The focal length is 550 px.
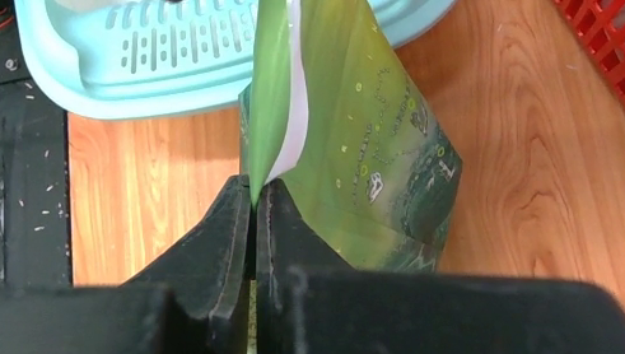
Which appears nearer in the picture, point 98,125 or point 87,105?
point 87,105

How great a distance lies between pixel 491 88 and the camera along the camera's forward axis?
41.7 cm

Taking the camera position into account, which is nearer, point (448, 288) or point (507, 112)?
point (448, 288)

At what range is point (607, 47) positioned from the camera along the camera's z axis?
36.0 cm

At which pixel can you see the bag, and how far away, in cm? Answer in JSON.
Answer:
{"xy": [354, 130], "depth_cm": 20.1}

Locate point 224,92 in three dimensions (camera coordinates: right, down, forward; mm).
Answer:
(-57, -55, 346)

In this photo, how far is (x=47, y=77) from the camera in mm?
359

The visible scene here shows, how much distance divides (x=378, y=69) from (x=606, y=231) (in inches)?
10.42

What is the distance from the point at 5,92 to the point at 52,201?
118 mm

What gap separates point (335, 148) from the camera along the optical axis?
19.0 centimetres

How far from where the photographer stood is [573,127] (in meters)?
0.405

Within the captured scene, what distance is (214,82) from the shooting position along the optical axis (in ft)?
1.128

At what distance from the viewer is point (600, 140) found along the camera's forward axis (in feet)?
1.318

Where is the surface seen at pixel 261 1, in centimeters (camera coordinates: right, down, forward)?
(-1.2, -4.1, 12.5)

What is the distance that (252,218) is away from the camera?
115 mm

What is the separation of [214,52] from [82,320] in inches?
12.68

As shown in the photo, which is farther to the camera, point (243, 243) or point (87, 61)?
point (87, 61)

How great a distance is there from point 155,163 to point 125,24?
131 mm
